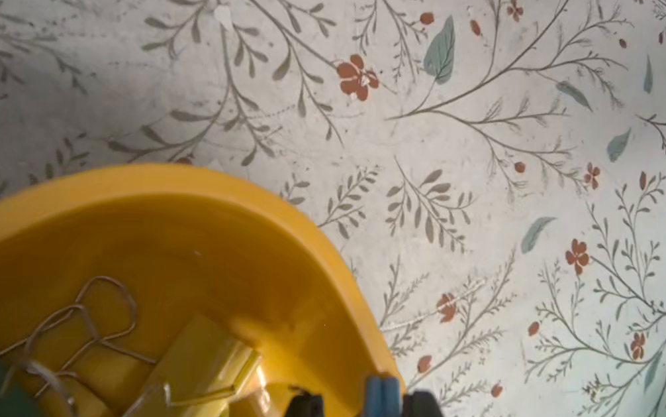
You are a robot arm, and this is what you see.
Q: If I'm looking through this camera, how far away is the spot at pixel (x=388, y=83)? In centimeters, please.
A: It's 19.0 cm away.
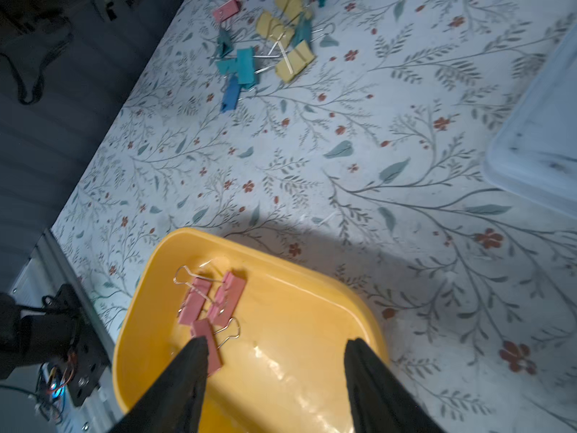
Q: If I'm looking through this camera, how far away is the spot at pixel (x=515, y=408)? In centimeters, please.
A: It's 16.5 cm away.
